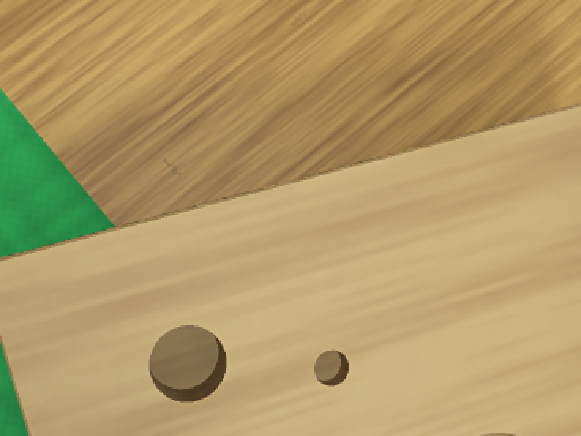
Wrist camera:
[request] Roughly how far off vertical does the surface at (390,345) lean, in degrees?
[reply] Approx. 90°
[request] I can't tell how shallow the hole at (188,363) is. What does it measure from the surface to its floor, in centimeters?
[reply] Approx. 1.3cm
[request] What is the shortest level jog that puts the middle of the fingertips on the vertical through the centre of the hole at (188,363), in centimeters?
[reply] Approx. 2.3cm
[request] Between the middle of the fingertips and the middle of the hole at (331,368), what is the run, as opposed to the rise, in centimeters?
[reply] Approx. 1.7cm
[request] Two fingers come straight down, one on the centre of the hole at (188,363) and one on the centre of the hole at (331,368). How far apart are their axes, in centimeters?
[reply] Approx. 2.9cm
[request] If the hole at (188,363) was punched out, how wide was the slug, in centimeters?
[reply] Approx. 1.5cm
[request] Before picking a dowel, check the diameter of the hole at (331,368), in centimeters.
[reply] Approx. 0.7cm
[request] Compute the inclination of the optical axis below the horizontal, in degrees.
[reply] Approx. 78°
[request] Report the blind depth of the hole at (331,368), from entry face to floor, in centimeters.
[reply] Approx. 0.6cm
